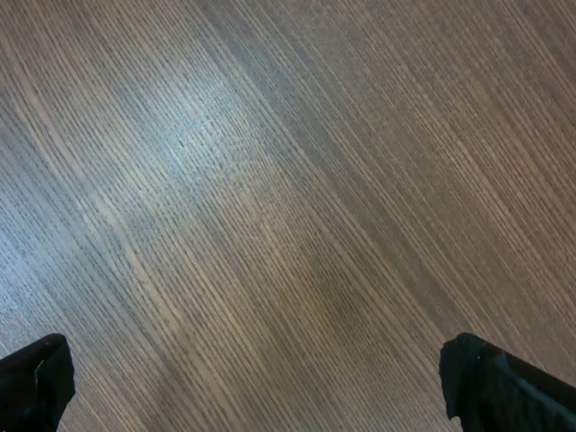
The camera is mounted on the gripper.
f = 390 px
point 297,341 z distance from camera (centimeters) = 20.6
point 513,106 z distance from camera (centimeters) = 22.1
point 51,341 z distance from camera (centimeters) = 8.4
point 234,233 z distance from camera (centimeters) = 20.3
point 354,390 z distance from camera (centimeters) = 20.9
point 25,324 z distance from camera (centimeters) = 19.1
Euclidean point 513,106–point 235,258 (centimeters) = 17.4
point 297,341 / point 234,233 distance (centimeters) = 6.6
